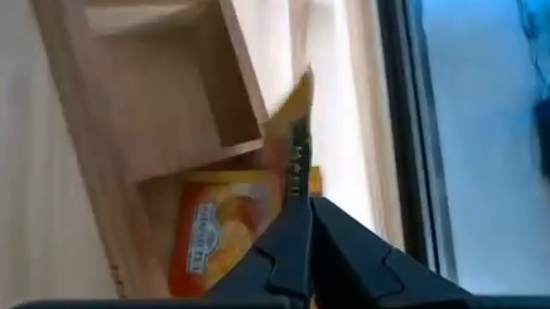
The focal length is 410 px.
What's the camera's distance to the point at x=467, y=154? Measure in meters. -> 2.011 m
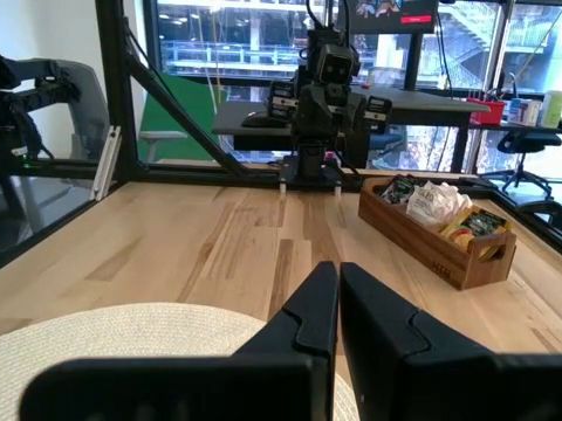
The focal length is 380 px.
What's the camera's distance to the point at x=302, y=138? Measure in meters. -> 0.719 m
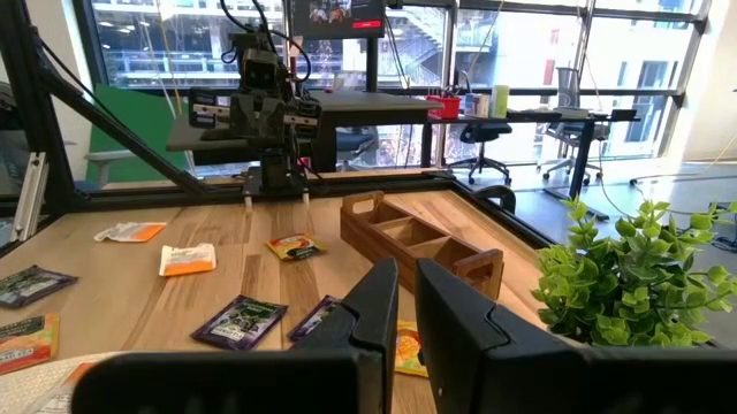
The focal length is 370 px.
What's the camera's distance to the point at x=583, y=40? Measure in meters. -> 3.711 m
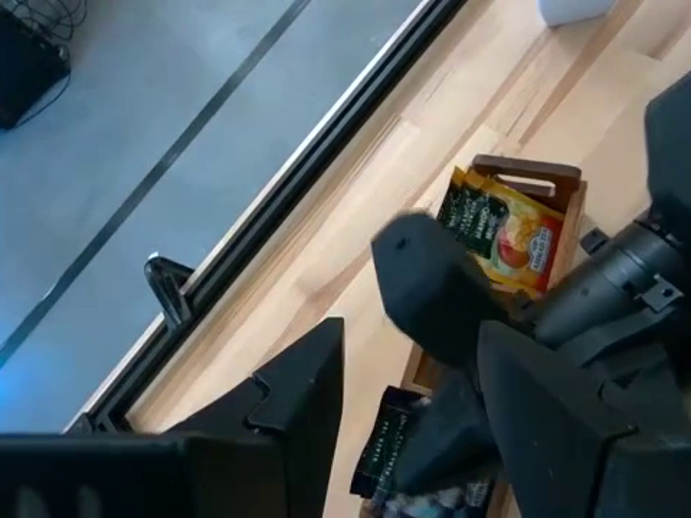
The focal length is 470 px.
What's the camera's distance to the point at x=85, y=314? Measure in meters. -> 1.836 m
